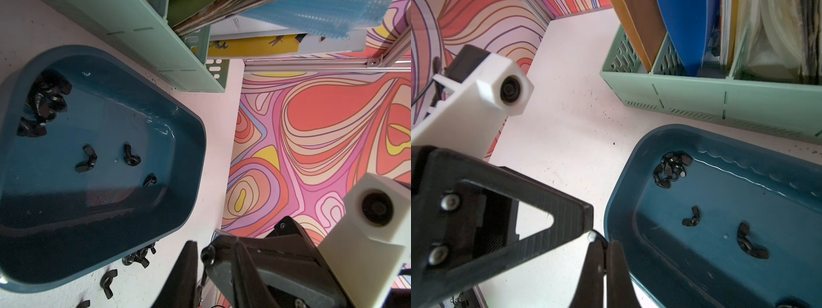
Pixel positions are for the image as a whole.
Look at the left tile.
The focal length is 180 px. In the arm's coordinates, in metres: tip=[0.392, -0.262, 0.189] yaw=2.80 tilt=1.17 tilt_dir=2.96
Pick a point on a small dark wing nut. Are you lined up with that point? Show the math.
Small dark wing nut: pixel (142, 257)
Where the gripper would land, going straight down: (37, 187)
Offset right in the image ~ 0.093 m
Offset up in the image ~ -0.167 m
Image right, in the arm's axes = (cos(yaw), sin(yaw)) = (cos(2.80), sin(2.80)) = (-0.942, 0.335)
Image up, in the arm's axes = (-sin(yaw), cos(yaw)) = (-0.335, -0.942)
Move = offset right * image right + offset up * image up = 0.093 * (-0.942, 0.335) + (-0.167) * (-0.335, -0.942) = (-0.032, 0.188) m
Goal = tip + move = (0.392, -0.262) + (-0.032, 0.188) = (0.360, -0.074) m
Distance to move = sqrt((-0.032)**2 + 0.188**2) = 0.191 m
Lined up (within 0.02 m)? 0.191 >= 0.02, so no
